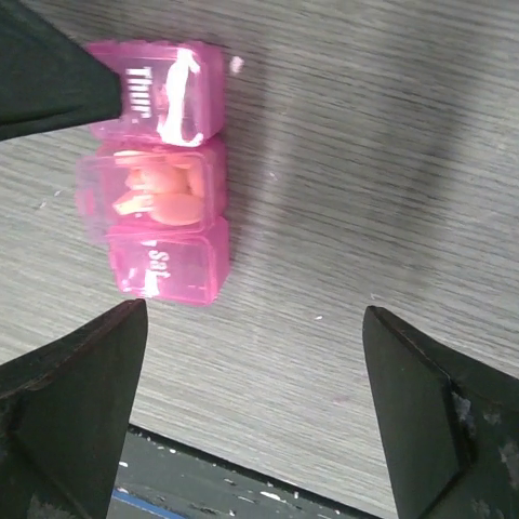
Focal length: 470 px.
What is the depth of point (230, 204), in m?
0.170
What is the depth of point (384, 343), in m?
0.124
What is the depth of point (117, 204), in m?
0.155
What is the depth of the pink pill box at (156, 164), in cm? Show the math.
True span ~ 8.5 cm
Edges: (148, 298), (164, 42)
Span in pixels = sqrt((164 - 148)**2 + (298 - 42)**2) = 256 px
Distance from the camera = focal length * true span / span in pixels = 470 * 8.5 / 256 = 15.6 cm
